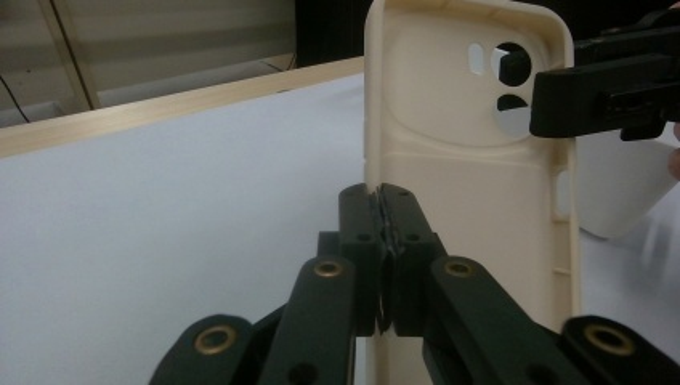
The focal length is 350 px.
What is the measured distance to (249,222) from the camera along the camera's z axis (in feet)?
0.870

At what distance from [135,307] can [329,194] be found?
162 millimetres

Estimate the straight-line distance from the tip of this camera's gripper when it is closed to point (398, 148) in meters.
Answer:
0.032

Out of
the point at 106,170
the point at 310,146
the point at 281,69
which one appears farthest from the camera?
the point at 281,69

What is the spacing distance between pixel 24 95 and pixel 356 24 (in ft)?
3.839

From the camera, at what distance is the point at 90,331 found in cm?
18.8

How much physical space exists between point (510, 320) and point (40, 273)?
264 millimetres

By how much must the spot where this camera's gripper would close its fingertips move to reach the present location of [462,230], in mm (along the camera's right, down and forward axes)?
(36, 6, 15)

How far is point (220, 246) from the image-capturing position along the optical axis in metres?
0.244

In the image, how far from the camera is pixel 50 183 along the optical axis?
0.271 meters

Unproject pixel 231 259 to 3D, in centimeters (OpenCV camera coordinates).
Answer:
(-7.4, 4.5, 23.6)

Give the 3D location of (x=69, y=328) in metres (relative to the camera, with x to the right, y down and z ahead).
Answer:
(-0.148, 0.074, 0.189)

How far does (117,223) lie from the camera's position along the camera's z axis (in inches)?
9.78

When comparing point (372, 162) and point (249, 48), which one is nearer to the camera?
point (372, 162)

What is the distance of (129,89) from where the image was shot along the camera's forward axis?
52.89 inches

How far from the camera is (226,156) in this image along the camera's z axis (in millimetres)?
327

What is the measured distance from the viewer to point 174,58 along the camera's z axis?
140.4 cm

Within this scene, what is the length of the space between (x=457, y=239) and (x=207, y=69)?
5.375 ft

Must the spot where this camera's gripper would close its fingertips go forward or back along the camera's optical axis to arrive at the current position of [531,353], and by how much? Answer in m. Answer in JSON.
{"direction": "back", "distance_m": 0.065}

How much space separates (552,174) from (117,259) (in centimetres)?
25.1

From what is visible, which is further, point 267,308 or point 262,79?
point 262,79

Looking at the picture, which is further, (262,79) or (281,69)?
(281,69)

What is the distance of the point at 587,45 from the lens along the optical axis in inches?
6.22

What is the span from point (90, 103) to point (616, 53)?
1.549 meters

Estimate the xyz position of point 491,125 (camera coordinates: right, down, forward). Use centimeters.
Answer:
(5.9, -2.6, 13.6)

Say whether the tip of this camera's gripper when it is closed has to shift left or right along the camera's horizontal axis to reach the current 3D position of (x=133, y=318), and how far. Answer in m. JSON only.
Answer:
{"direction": "left", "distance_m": 0.127}

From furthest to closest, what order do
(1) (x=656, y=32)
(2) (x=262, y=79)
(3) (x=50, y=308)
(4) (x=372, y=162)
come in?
(2) (x=262, y=79) > (3) (x=50, y=308) > (1) (x=656, y=32) > (4) (x=372, y=162)
